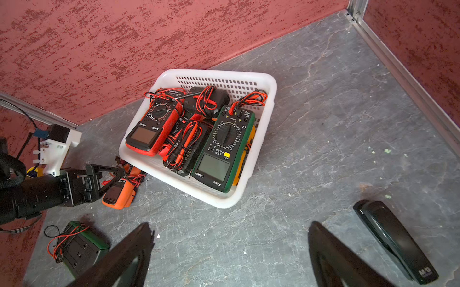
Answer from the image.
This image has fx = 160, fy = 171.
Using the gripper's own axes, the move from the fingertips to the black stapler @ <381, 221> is 223 millimeters right, 116 millimeters down and 100 millimeters forward.
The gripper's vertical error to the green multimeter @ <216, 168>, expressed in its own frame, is 103 millimeters down.
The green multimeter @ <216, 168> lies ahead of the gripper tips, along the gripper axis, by 205 millimeters.
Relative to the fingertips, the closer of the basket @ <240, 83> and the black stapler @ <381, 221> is the black stapler.
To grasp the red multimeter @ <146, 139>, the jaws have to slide left.
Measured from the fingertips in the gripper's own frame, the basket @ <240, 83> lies 28 millimeters right, 33 millimeters up and 329 millimeters forward.
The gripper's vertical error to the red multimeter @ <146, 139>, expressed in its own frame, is 78 millimeters down.
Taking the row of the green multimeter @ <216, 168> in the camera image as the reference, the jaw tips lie below it.
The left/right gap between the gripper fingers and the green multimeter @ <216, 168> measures 24 millimeters left.
